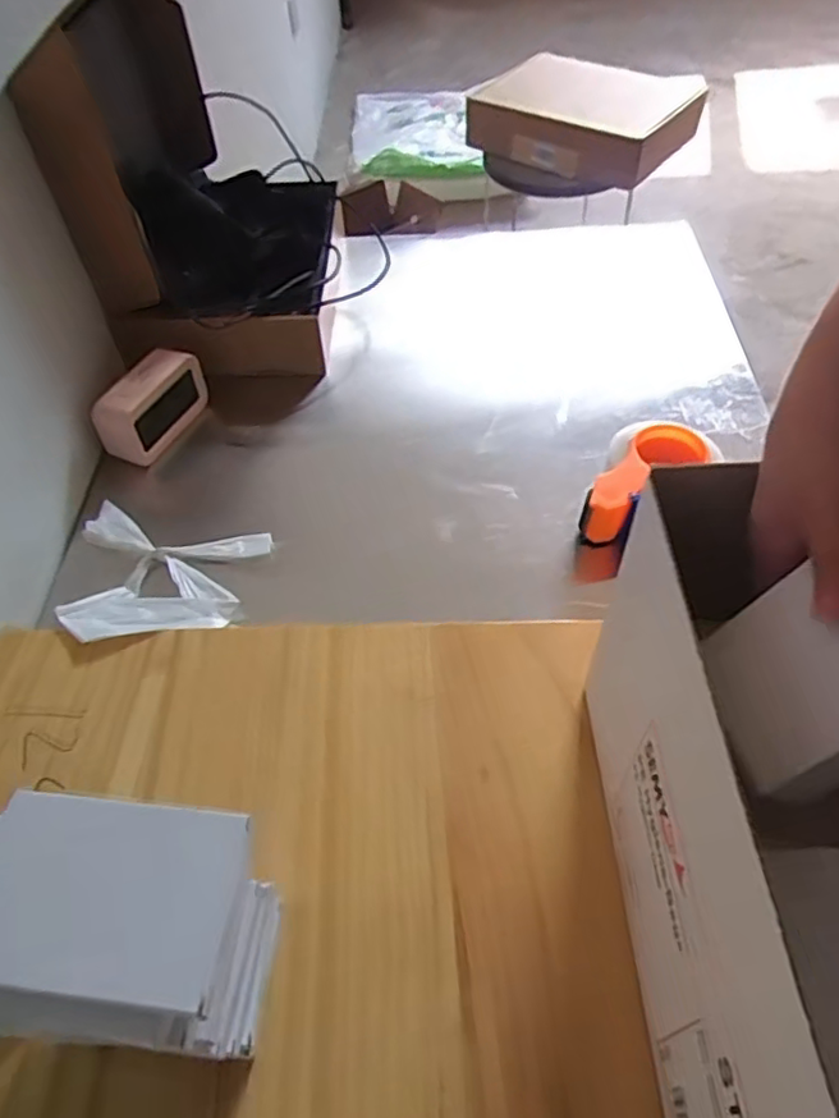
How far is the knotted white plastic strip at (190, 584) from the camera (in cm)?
72.0
